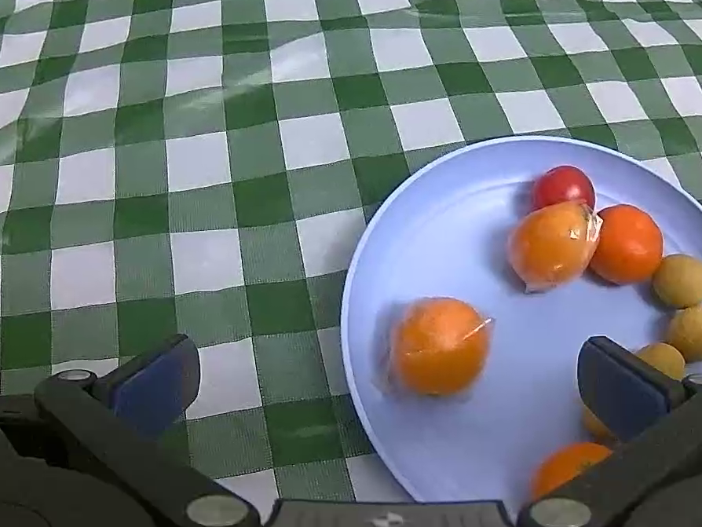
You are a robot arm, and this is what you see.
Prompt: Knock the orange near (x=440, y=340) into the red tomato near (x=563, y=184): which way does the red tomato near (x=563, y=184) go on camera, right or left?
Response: right

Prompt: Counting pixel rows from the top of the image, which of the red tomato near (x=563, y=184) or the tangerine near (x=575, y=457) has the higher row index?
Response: the tangerine

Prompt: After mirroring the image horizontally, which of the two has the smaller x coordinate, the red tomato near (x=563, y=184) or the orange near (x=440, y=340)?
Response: the red tomato

